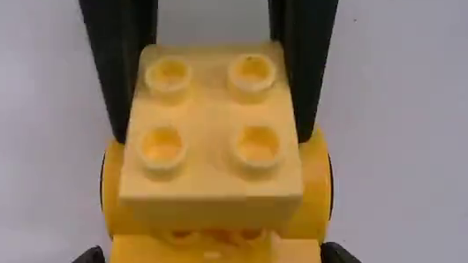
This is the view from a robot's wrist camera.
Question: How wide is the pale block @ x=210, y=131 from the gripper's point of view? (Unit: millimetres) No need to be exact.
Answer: About 33 millimetres

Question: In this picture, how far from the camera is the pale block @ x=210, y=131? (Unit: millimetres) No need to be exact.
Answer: About 67 millimetres

